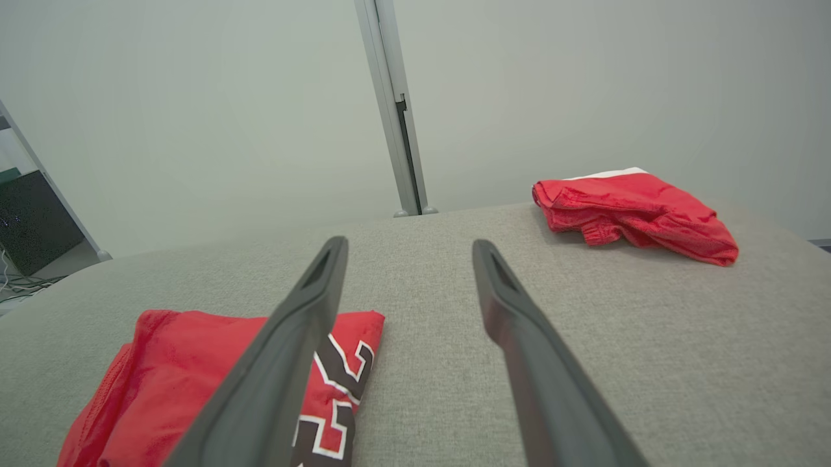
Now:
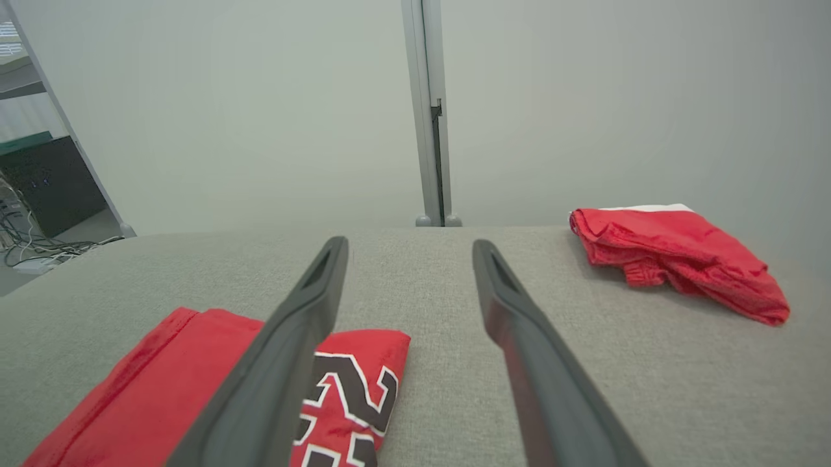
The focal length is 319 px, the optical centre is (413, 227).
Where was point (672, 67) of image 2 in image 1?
[620, 42]
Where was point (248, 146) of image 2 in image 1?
[218, 159]
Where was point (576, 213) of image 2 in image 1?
[537, 185]
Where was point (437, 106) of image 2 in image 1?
[402, 101]
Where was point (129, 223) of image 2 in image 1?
[106, 249]
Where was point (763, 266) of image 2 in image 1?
[712, 212]
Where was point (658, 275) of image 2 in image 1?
[613, 231]
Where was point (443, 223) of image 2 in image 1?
[419, 214]
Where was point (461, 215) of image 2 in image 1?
[437, 205]
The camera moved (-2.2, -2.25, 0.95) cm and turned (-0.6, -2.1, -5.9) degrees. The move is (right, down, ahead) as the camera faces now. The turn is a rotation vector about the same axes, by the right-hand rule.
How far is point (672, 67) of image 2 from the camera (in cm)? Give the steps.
Match in image 1: (620, 42)
Lens distortion: too large to triangulate
Depth ≈ 54.1 cm
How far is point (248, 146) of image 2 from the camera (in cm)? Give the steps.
Match in image 1: (218, 159)
Lens distortion: small
With the camera's turn undone = (218, 159) rotated by (0.6, 2.1, 5.9) degrees = (241, 138)
Parallax in y = 138 - 146 = -8 px, too small to triangulate
Depth ≈ 78.3 cm
